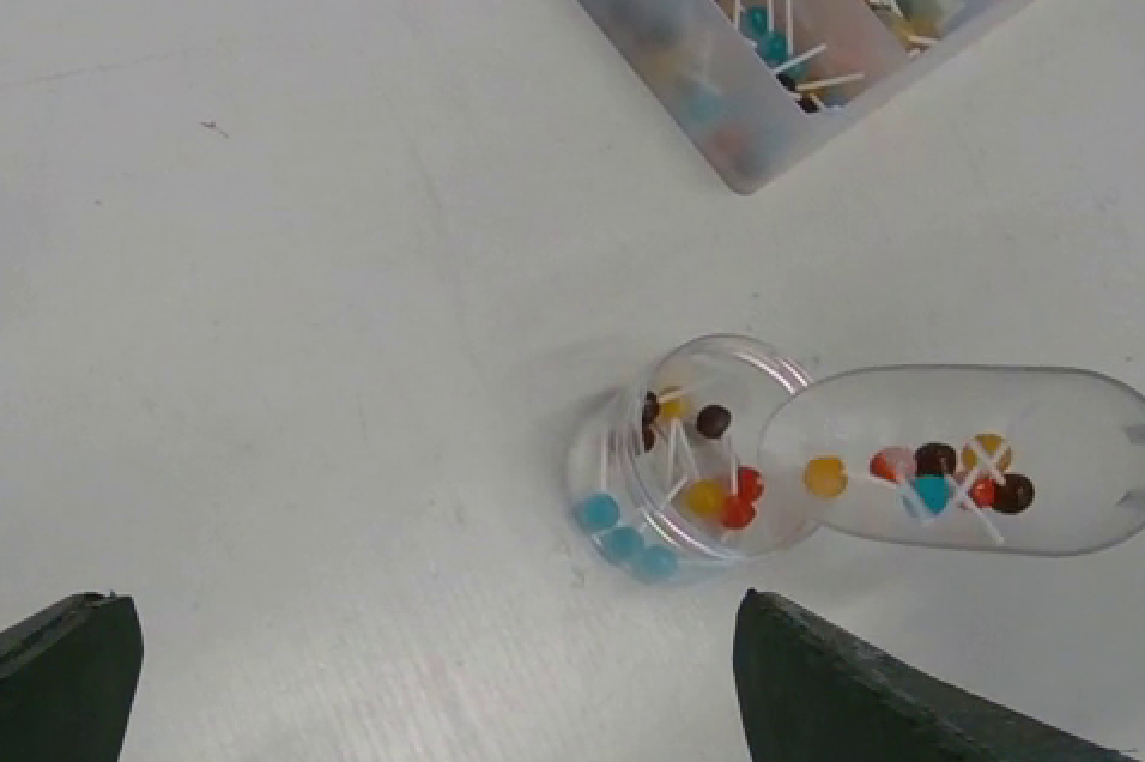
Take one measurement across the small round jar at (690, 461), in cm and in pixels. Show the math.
True size ~ 8.7 cm
Endpoints: (686, 346), (694, 576)
Size in pixels = sqrt((694 - 686)**2 + (576 - 346)**2) = 230 px
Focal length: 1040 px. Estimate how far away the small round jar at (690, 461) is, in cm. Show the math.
Distance = focal length * true size / size in pixels = 1040 * 8.7 / 230 = 39.3 cm
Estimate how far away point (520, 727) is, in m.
0.38
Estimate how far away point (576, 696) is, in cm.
39.1
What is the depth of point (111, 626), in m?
0.14
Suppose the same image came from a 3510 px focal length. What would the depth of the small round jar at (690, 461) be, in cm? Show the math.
Distance = focal length * true size / size in pixels = 3510 * 8.7 / 230 = 132.8 cm
